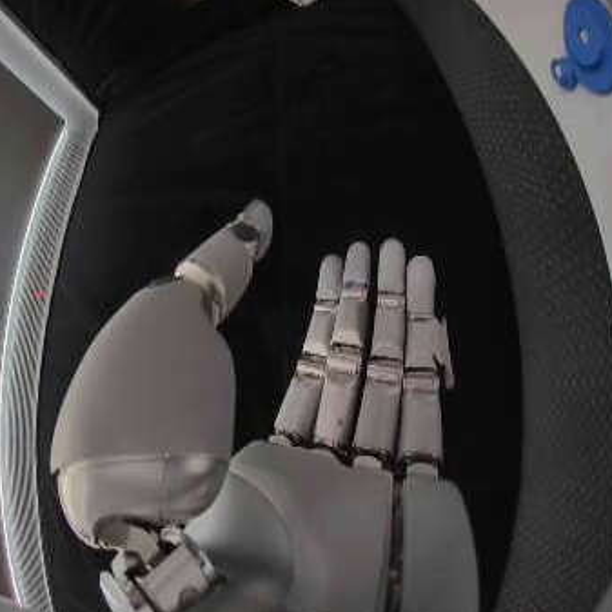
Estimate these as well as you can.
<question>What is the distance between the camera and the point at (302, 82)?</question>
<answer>0.779 m.</answer>
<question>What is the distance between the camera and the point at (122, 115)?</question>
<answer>1.036 m.</answer>
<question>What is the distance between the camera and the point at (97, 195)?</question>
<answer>0.956 m.</answer>
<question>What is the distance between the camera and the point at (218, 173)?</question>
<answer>0.777 m.</answer>
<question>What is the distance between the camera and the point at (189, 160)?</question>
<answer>0.821 m.</answer>
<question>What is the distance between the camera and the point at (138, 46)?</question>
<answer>0.861 m.</answer>
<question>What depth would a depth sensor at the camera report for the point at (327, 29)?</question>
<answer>0.807 m.</answer>
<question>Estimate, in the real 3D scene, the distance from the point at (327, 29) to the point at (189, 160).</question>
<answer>0.743 m.</answer>
